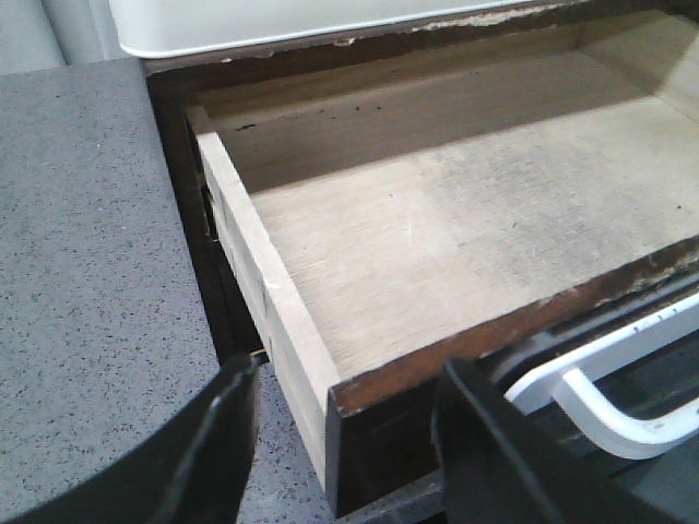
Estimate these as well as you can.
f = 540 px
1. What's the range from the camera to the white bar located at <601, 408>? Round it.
14 centimetres
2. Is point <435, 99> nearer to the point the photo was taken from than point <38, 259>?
yes
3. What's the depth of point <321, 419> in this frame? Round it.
13 centimetres
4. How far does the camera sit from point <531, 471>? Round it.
7 centimetres
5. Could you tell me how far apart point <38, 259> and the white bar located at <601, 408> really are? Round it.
42 centimetres
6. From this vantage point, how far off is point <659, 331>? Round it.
16 centimetres
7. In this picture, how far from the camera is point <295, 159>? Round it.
30 centimetres
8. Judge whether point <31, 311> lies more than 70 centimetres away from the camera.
no
